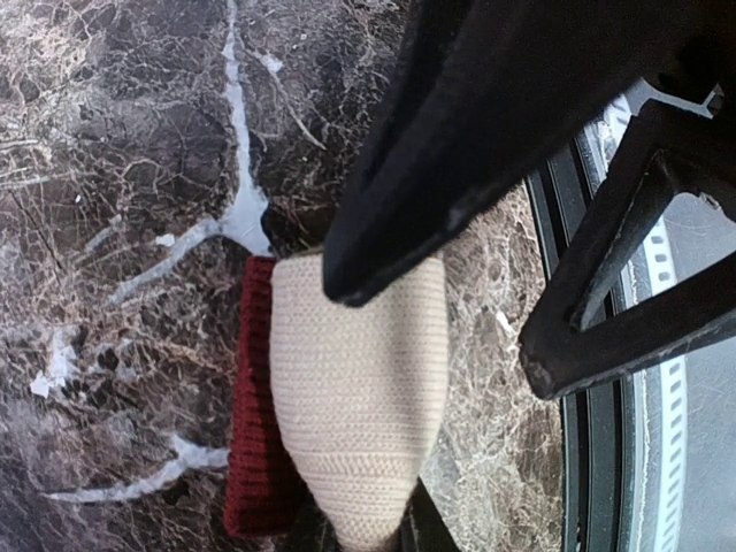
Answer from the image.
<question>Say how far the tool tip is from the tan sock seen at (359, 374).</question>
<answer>Roughly 37 mm</answer>
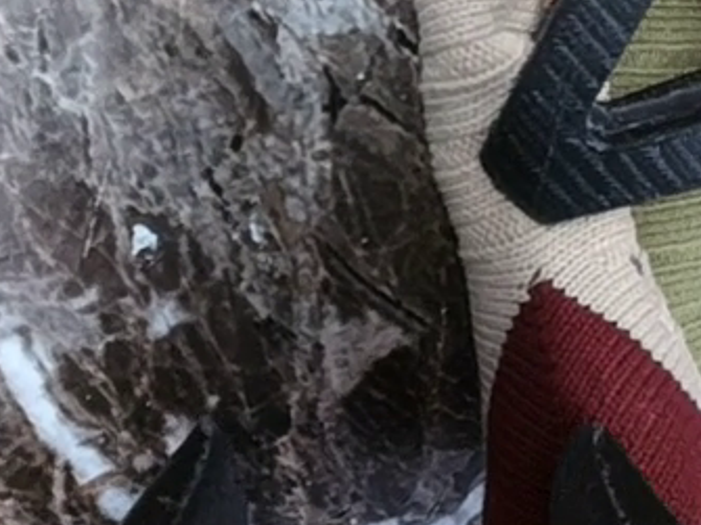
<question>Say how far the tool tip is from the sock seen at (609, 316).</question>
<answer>Roughly 37 mm</answer>
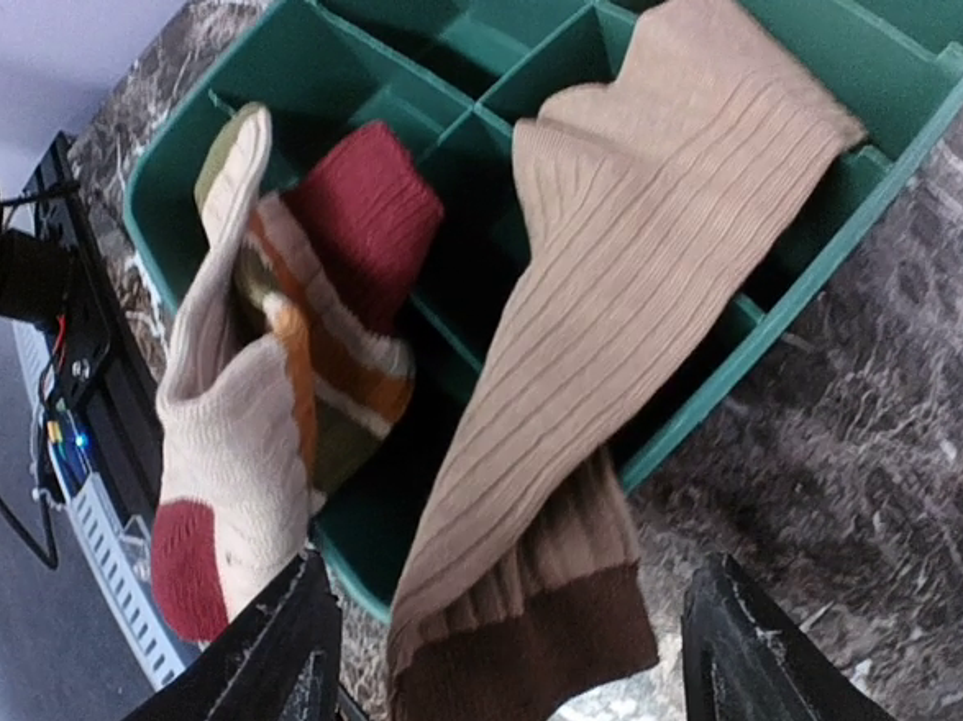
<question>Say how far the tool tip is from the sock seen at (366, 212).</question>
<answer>Roughly 113 mm</answer>
